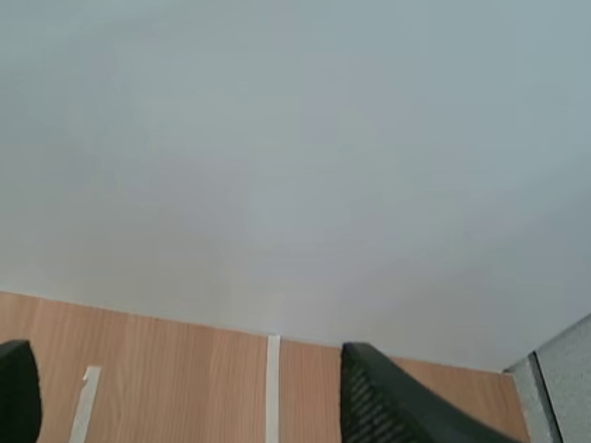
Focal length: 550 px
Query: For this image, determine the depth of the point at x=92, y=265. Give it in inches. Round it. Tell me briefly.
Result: The camera sees the point at x=92, y=265 at a depth of 18 in.
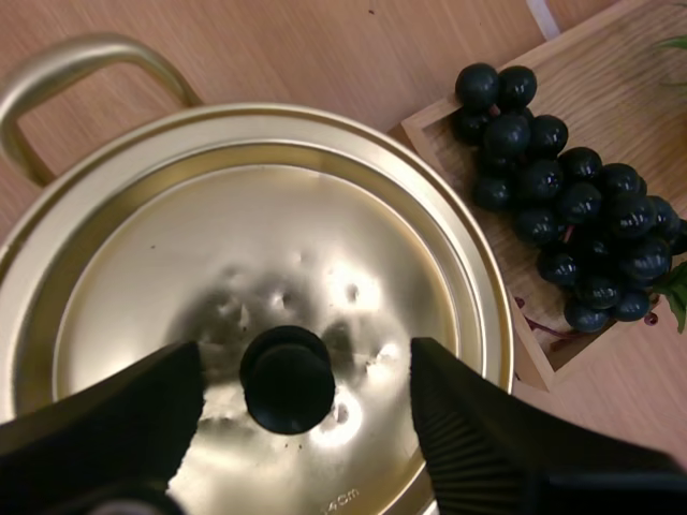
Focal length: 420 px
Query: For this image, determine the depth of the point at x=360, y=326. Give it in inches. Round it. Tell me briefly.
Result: The camera sees the point at x=360, y=326 at a depth of 6 in.
